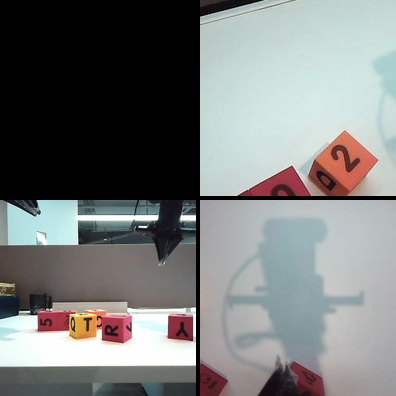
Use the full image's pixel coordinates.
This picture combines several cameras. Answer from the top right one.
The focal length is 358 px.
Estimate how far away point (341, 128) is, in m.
0.46
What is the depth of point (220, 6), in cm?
52.2
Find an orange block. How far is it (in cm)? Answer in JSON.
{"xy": [344, 164], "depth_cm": 38.2}
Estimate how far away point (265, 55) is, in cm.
49.4
